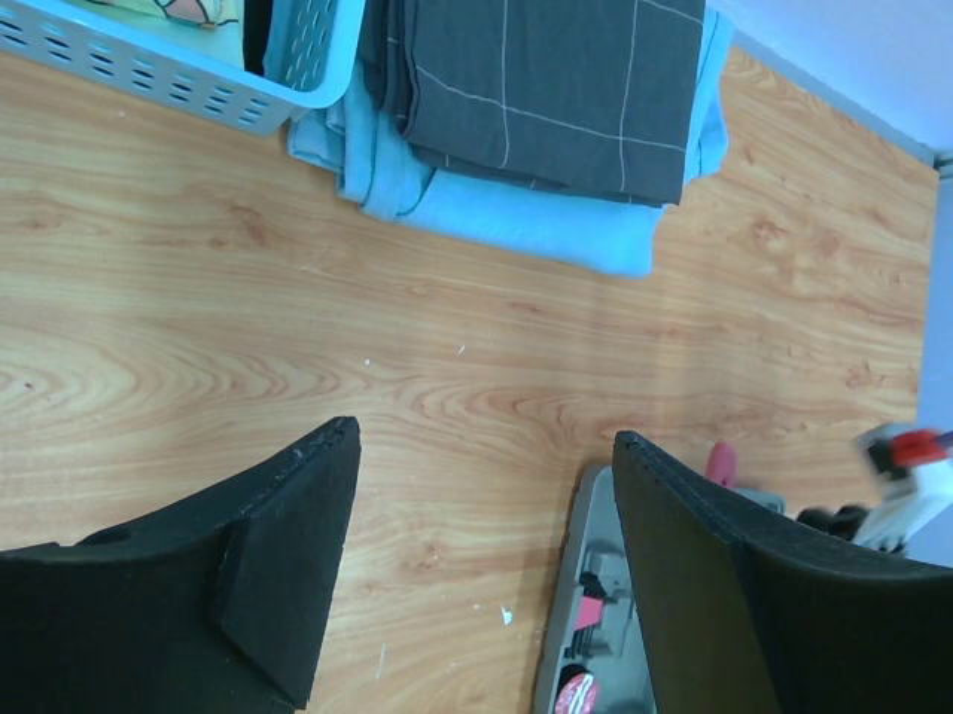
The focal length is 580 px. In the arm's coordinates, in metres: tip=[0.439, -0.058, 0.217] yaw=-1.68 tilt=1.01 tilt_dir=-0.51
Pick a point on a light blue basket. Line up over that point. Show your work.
Light blue basket: at (54, 33)
Going straight down, the gripper lands at: (292, 397)
Gap right in the image ≈ -0.107 m
Gap up in the image ≈ 0.139 m
Image right, in the arm's axes = (cos(yaw), sin(yaw)) = (cos(-1.68), sin(-1.68)) = (-0.109, -0.994)
Image up, in the arm's axes = (-sin(yaw), cos(yaw)) = (0.994, -0.109)
Move = gap right × image right + gap up × image up = -0.107 × (-0.109, -0.994) + 0.139 × (0.994, -0.109) = (0.150, 0.091) m
Goal = tip + move = (0.439, -0.058) + (0.150, 0.091) = (0.589, 0.033) m
Distance to move = √(0.150² + 0.091²) = 0.175 m
Lined up before moving (within 0.02 m)? 0.175 ≥ 0.02, so no
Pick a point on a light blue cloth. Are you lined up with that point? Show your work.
Light blue cloth: at (349, 140)
Going straight down, the gripper lands at: (292, 397)
Gap right in the image ≈ 0.015 m
Gap up in the image ≈ 0.133 m
Image right, in the arm's axes = (cos(yaw), sin(yaw)) = (cos(-1.68), sin(-1.68)) = (-0.109, -0.994)
Image up, in the arm's axes = (-sin(yaw), cos(yaw)) = (0.994, -0.109)
Move = gap right × image right + gap up × image up = 0.015 × (-0.109, -0.994) + 0.133 × (0.994, -0.109) = (0.131, -0.029) m
Goal = tip + move = (0.439, -0.058) + (0.131, -0.029) = (0.570, -0.087) m
Distance to move = √(0.131² + (-0.029)²) = 0.134 m
Lined up (within 0.02 m)? 0.134 ≥ 0.02, so no
